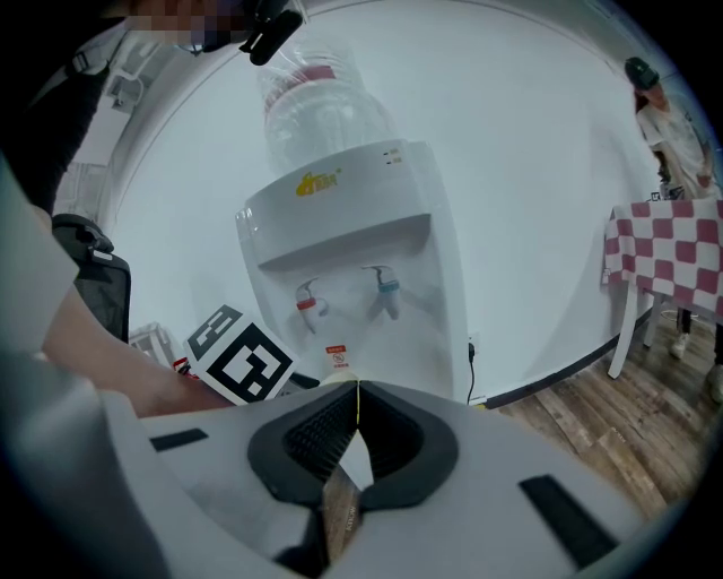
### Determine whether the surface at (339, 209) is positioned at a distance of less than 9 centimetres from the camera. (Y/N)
N

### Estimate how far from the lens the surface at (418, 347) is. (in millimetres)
Approx. 234 millimetres

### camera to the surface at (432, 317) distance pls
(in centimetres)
Approx. 21.2 centimetres

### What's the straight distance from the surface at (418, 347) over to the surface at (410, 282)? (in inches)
Approx. 3.9 inches

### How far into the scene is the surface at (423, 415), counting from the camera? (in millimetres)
Approx. 61 millimetres

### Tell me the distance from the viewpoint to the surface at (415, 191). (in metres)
Approx. 0.172 metres

